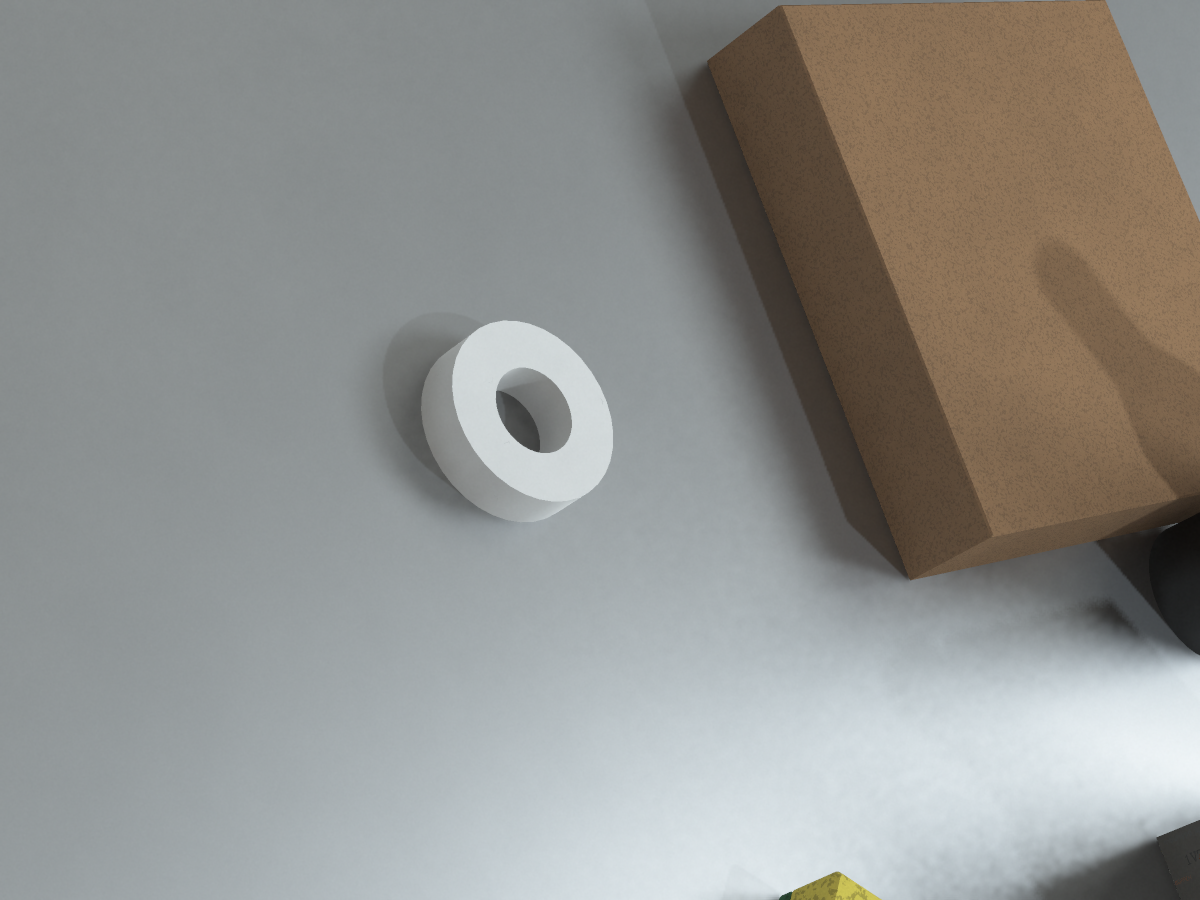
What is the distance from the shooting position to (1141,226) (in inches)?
48.44

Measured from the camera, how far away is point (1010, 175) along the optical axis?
1.190 m

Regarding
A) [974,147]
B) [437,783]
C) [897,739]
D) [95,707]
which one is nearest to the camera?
[95,707]

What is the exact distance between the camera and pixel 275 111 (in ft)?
3.372

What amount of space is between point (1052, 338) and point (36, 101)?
41.7 centimetres

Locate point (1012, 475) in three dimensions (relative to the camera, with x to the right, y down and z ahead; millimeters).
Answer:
(155, 10, 1117)

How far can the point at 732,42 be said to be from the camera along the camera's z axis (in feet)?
3.821

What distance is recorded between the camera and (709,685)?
1045mm

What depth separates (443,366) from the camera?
1.013 metres

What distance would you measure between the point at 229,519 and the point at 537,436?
13.8 cm

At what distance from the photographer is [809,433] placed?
112.8cm

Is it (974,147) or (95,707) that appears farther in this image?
(974,147)

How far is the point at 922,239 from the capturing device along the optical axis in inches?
44.88

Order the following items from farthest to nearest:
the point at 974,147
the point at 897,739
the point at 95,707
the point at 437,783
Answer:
the point at 974,147 → the point at 897,739 → the point at 437,783 → the point at 95,707

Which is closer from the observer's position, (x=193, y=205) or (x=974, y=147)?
(x=193, y=205)

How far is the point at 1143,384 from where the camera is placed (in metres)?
1.189

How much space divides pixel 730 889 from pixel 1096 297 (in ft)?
1.039

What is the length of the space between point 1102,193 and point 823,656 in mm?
259

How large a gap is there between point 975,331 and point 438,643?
275 millimetres

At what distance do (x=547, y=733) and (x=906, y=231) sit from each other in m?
0.266

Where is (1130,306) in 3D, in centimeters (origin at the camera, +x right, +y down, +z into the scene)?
(21.5, -5.8, 120.4)

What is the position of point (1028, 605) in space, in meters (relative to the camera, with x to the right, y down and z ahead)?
(0.168, 0.061, 1.165)
